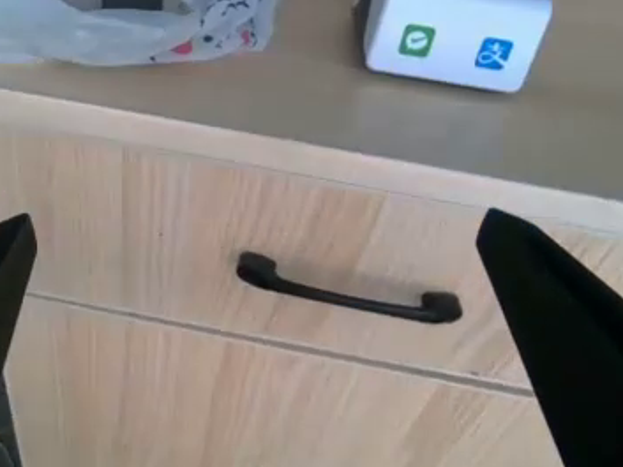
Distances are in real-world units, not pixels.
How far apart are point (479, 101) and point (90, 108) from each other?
0.737 feet

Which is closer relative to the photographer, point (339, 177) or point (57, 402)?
point (339, 177)

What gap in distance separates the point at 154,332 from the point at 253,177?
0.145 metres

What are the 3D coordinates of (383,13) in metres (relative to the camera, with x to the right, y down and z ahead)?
(0.038, -0.122, 0.335)

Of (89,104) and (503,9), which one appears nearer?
(89,104)

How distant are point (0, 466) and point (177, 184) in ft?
3.105

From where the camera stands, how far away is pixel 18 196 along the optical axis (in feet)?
0.979

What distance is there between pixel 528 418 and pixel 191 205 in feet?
0.977

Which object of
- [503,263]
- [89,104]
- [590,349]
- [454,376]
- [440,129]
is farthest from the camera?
[454,376]

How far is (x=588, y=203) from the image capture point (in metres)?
0.311

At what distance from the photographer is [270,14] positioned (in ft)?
1.201

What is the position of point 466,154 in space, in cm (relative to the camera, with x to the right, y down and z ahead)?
(7.7, -4.0, 31.2)

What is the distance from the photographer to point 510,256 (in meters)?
0.121

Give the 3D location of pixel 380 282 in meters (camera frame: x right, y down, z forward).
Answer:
(0.038, 0.029, 0.345)

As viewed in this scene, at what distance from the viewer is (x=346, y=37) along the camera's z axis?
393mm

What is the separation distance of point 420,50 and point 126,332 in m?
0.254

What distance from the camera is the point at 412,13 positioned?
335 mm

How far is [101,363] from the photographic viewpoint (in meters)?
0.394

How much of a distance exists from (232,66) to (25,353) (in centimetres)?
24.9

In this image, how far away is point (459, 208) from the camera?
1.015 feet

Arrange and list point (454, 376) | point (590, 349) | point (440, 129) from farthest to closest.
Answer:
1. point (454, 376)
2. point (440, 129)
3. point (590, 349)

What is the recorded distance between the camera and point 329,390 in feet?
1.373
